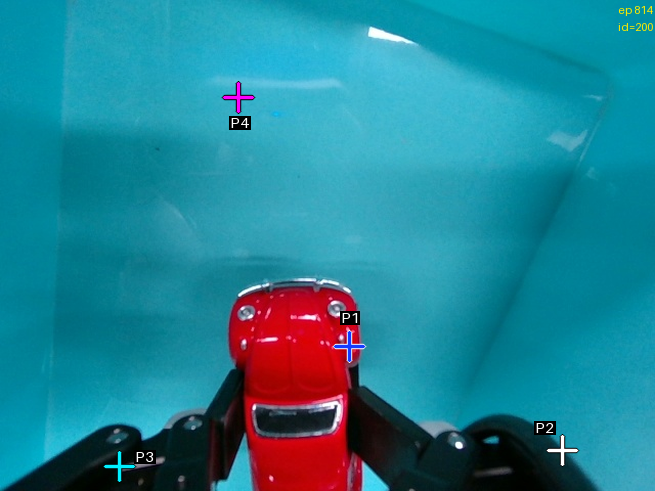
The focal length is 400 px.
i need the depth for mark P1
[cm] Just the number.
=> 14
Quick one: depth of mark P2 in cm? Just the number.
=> 10
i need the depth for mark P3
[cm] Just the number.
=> 10
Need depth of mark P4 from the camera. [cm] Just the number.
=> 16
